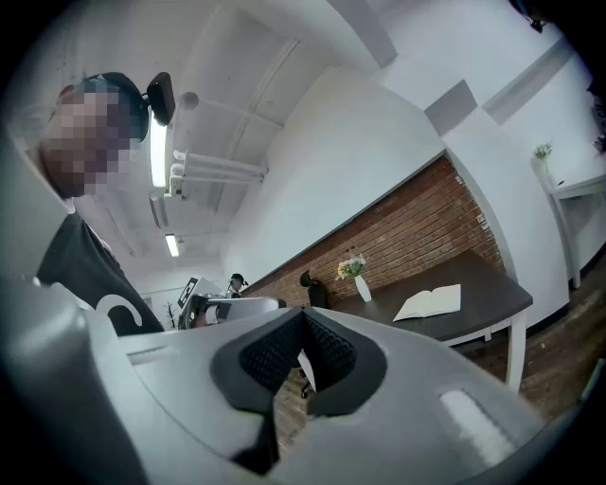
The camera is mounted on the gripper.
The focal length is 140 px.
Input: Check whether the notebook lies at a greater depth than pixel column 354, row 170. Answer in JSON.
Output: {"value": false}
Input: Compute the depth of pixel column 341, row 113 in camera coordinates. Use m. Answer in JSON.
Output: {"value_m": 1.04}
